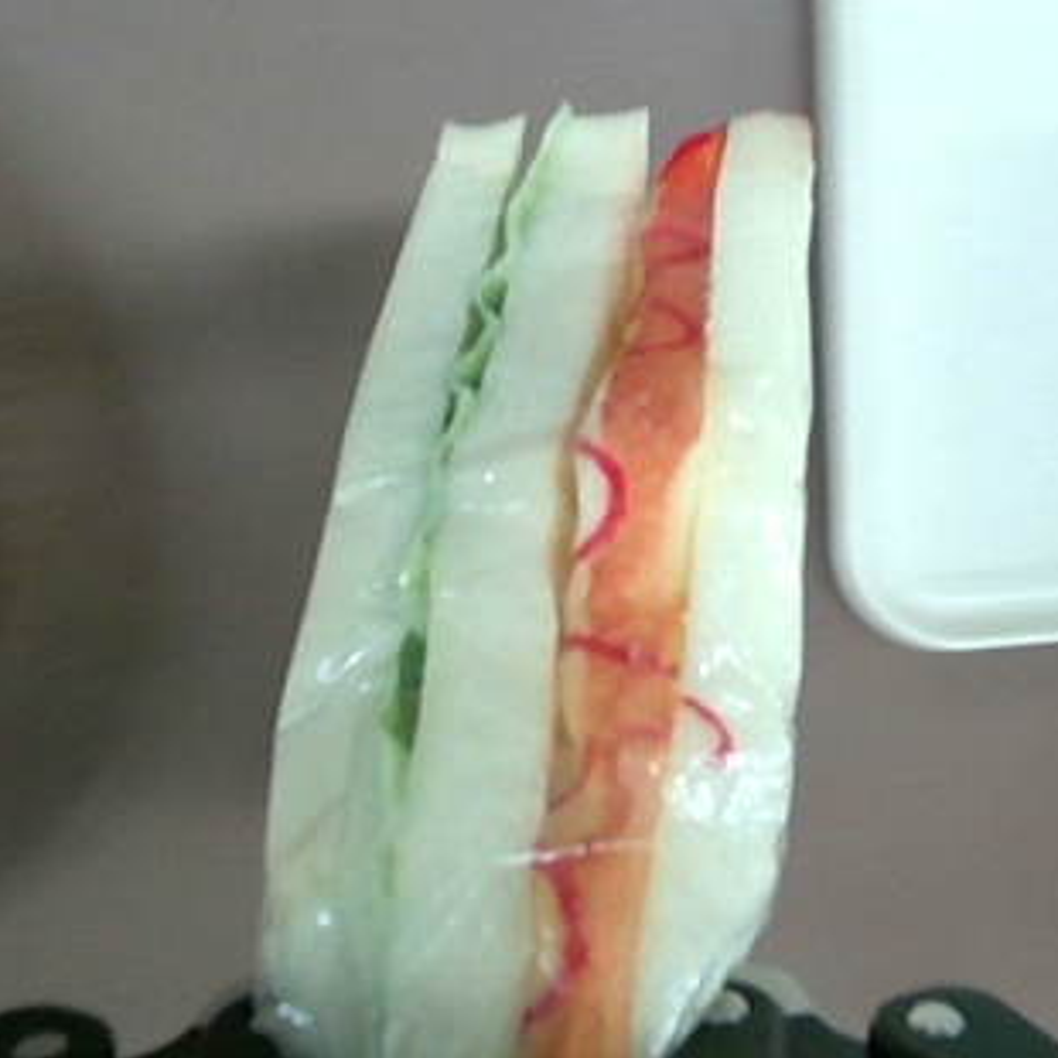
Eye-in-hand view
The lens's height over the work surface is 0.335 meters.
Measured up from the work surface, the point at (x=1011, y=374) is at 0.000 meters.
